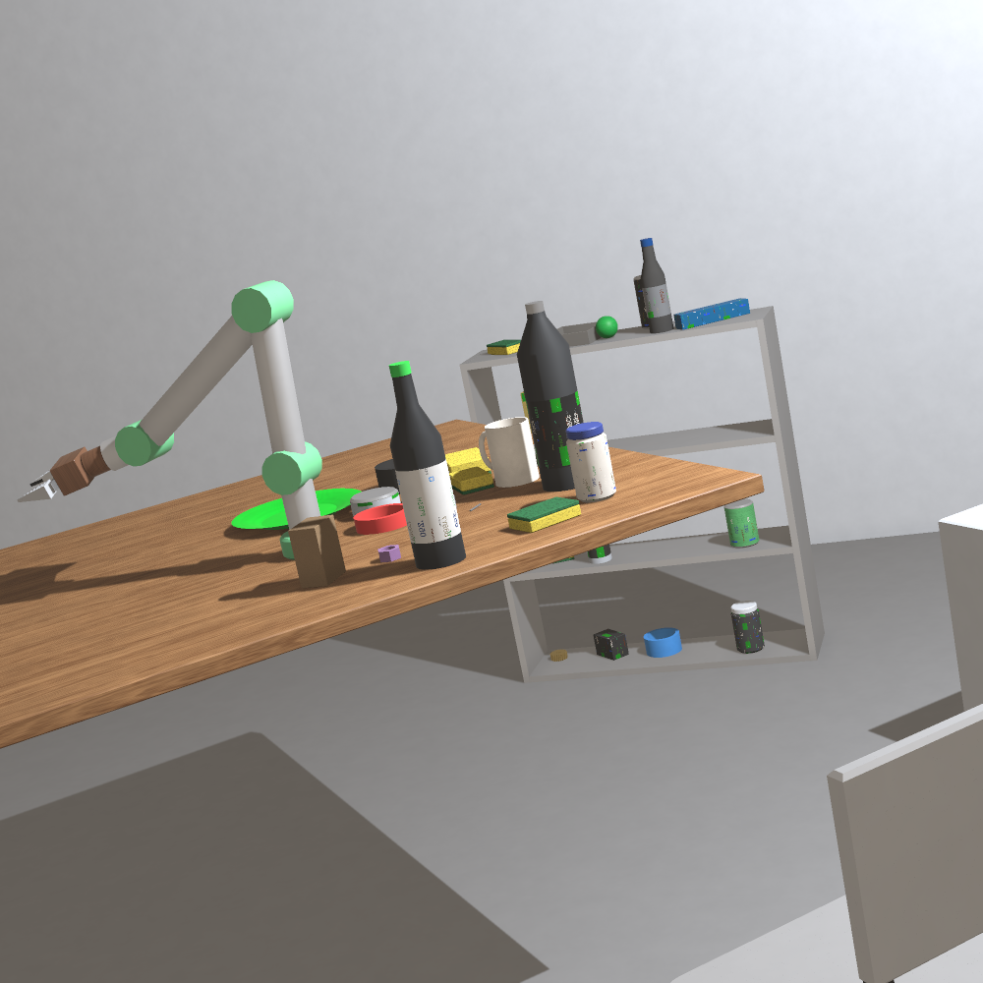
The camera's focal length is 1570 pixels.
The breadth of the box at (x=317, y=551) is about 0.07 meters.
Along the camera's viewing axis, the roll of tape at (x=380, y=519) is 2.56 meters out.
The picture puts the box at (x=317, y=551) at a depth of 2.30 meters.
